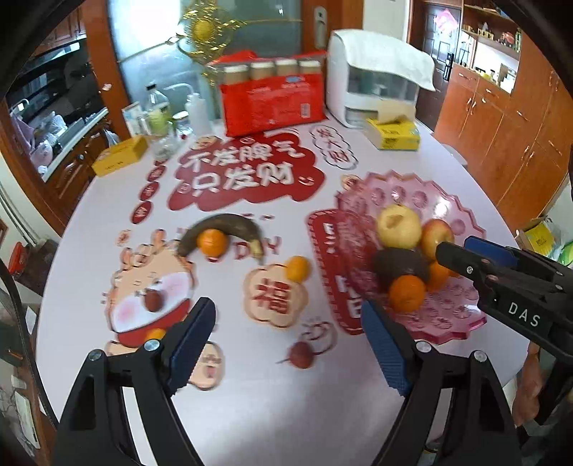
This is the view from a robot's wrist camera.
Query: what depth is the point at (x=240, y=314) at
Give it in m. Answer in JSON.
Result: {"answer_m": 0.273}
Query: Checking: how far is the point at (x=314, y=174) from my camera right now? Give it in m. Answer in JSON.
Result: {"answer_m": 0.430}
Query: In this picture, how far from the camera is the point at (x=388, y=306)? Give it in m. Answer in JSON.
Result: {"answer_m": 0.232}
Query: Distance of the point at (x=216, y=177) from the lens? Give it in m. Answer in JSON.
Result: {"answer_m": 0.435}
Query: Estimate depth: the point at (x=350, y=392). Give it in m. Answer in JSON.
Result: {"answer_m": 0.210}
